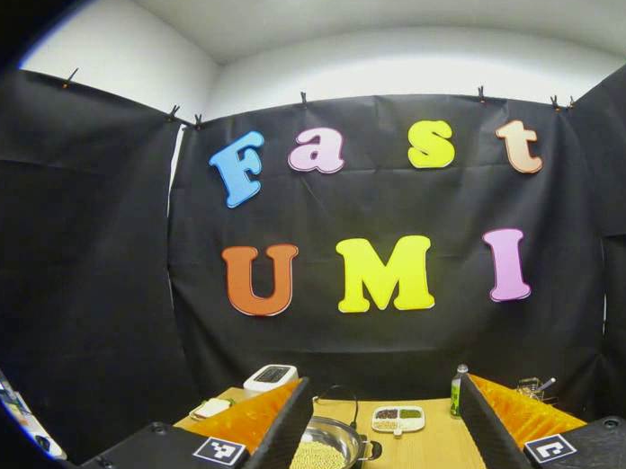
### For the log: distance between the divided white tray at (397,420) and the spot at (294,331)? Give it in centimetres.
50.2 centimetres

### Measure the spot at (219,114) to the spot at (350,390), straight line. Give it in centimetres.
152.8 centimetres

### how much further back is the spot at (219,114) compared to the spot at (197,263)
Give it in centimetres.
21.8 centimetres

### Order the spot at (294,331) and the divided white tray at (397,420) by distance to the camera: which is closest?
the divided white tray at (397,420)

### depth of the spot at (463,322)
Give it in centimetres.
84.0 centimetres

### So how far away from us is the spot at (206,349) in this picture? Give it in centimetres.
103.8 centimetres

